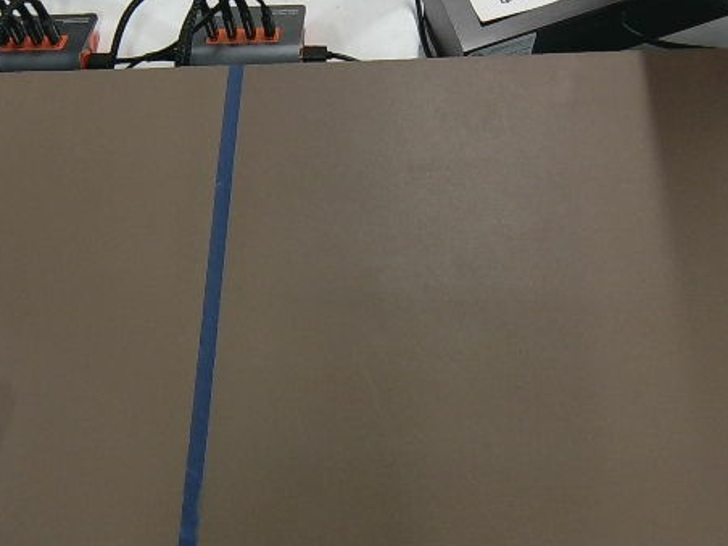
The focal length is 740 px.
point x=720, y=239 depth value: 42cm
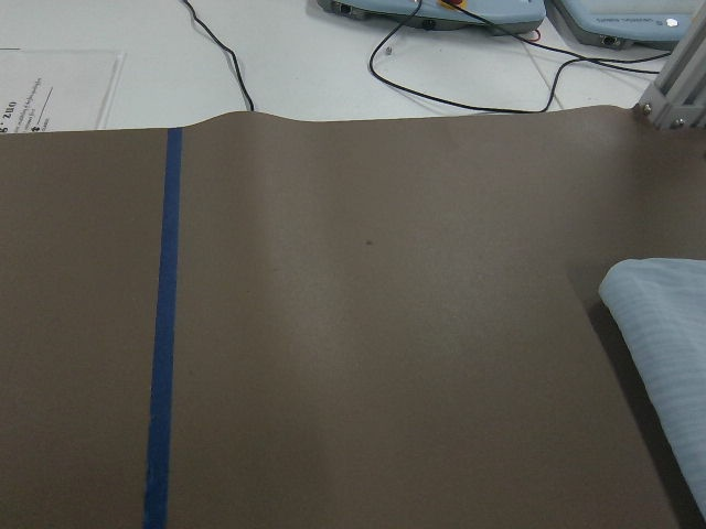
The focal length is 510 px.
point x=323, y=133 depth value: 37cm
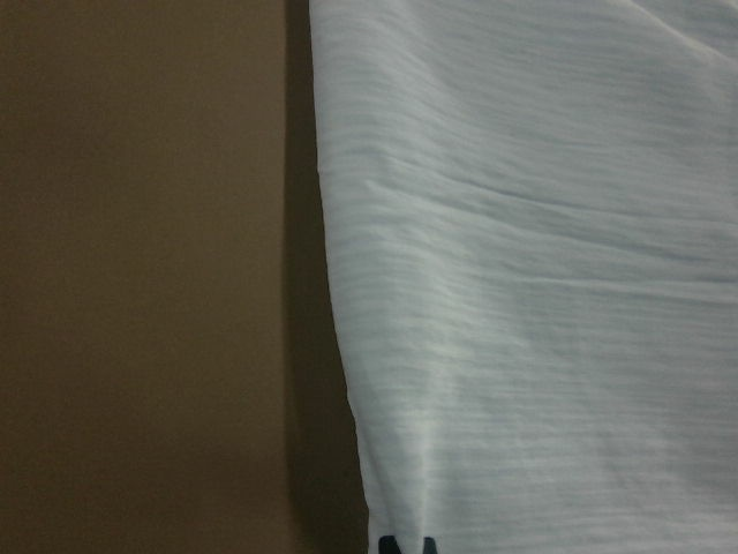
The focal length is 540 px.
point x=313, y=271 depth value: 17cm
